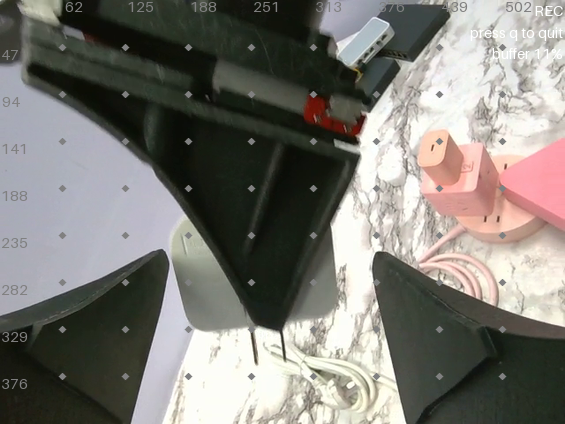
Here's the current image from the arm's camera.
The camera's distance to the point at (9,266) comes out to 51 cm.
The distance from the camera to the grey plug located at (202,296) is 14 cm.
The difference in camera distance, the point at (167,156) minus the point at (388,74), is -52 cm.
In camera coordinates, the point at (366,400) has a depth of 40 cm.
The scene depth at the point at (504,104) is 46 cm.
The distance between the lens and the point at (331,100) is 10 cm.
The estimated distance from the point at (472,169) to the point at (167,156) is 34 cm.
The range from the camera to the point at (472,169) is 35 cm.
